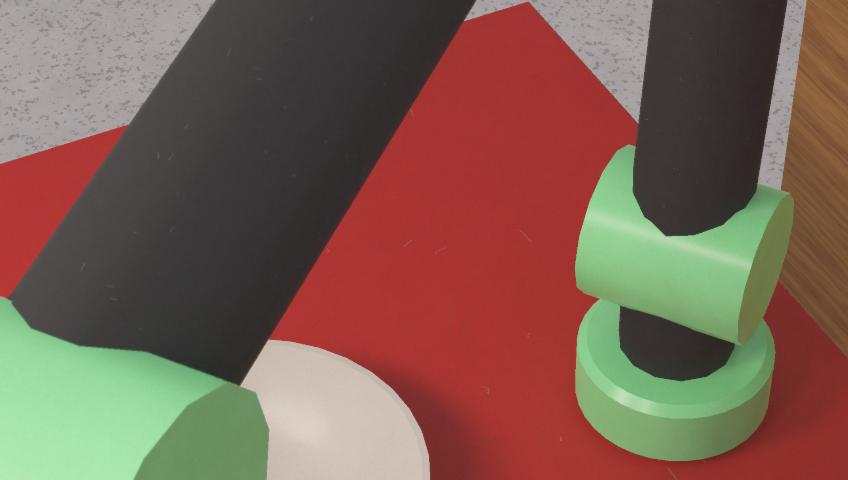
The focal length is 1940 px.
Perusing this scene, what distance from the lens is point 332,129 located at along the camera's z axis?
1.348 feet

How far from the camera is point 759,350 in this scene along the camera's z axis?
83.2 cm

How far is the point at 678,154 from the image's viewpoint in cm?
74.7

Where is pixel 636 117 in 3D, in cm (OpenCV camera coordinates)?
(23.8, -13.7, 216.8)

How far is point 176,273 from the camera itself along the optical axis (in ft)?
1.26

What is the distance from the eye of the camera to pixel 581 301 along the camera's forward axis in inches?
35.67

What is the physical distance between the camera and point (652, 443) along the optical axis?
2.700 feet

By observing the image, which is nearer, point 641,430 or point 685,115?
point 685,115

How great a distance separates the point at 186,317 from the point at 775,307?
1.828ft

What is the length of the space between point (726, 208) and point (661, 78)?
0.06 meters

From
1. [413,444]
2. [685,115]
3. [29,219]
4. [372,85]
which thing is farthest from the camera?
[29,219]

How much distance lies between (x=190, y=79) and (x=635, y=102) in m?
1.80

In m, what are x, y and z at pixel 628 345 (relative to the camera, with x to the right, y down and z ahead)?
(0.087, 0.045, 0.825)

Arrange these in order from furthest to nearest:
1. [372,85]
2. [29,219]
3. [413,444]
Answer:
[29,219]
[413,444]
[372,85]

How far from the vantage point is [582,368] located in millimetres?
834

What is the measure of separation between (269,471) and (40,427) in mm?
477

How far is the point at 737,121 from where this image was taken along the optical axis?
73.6 centimetres

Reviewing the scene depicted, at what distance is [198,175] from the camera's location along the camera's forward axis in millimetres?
395

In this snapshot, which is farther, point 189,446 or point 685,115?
point 685,115

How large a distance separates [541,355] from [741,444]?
101 mm

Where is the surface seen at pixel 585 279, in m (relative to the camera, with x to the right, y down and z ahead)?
(0.066, 0.016, 0.795)

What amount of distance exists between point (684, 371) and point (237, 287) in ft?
1.48

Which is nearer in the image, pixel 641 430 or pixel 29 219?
pixel 641 430
